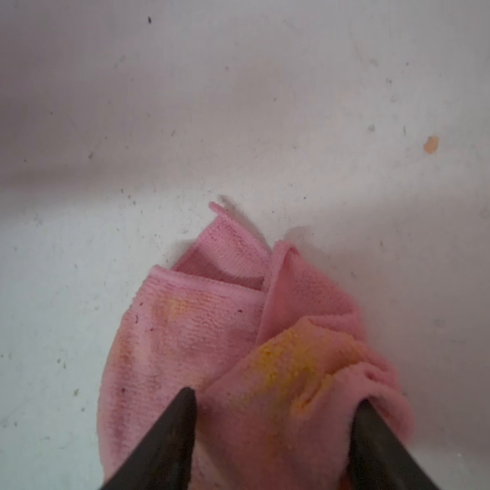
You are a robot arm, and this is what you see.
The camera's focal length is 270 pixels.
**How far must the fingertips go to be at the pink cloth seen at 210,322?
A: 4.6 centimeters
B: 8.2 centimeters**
A: 4.6 centimeters

